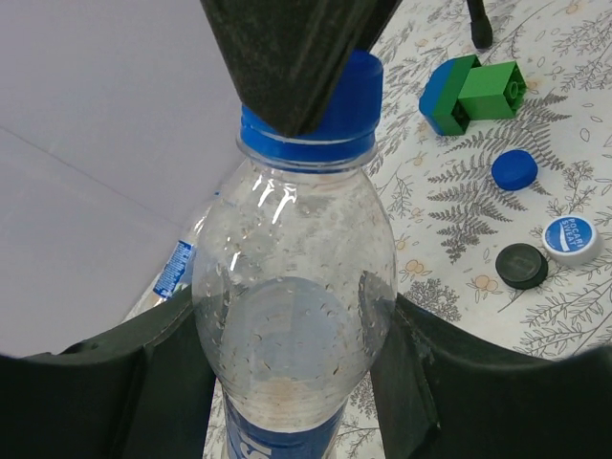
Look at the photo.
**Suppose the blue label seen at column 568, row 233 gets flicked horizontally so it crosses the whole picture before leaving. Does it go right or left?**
left

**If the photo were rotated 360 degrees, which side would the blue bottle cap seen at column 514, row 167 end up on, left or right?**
right

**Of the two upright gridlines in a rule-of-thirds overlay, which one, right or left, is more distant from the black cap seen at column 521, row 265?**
left

